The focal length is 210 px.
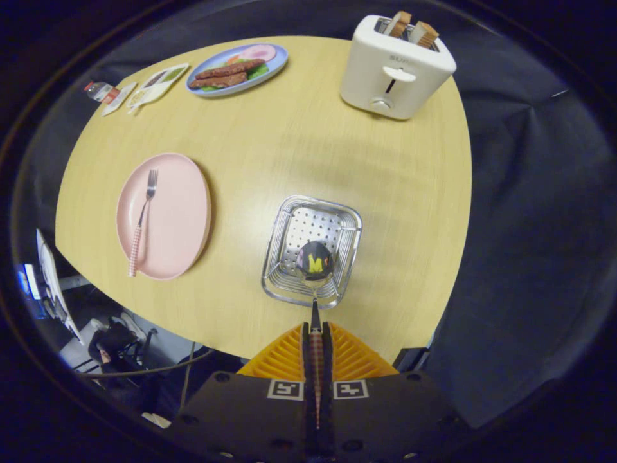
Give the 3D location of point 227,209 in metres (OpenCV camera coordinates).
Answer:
(-0.114, -0.035, 0.274)

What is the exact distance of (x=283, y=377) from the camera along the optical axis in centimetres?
7.1

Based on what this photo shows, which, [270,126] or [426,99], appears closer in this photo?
[426,99]

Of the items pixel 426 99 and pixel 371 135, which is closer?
pixel 426 99

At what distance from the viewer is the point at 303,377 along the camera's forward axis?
7.1cm

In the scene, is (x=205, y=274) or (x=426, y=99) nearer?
(x=426, y=99)

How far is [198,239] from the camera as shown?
0.875 feet

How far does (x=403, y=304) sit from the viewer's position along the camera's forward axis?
0.266 m

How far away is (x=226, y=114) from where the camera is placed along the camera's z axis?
0.881ft

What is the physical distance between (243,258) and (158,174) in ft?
0.728

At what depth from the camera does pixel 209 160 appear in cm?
27.3

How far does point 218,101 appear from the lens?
0.875 feet

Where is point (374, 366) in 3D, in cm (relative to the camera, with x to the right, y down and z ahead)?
(3.1, 7.5, 7.6)

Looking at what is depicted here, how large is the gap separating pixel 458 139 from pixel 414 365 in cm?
47.9

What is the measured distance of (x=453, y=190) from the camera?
0.263m

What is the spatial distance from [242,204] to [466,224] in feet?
1.135

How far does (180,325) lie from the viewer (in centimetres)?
27.7

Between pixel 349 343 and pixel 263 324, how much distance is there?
209mm

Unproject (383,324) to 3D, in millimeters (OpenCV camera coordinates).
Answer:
(110, 161, 267)

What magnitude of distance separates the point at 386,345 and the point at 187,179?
1.409 ft

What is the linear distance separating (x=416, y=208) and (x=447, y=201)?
61 mm
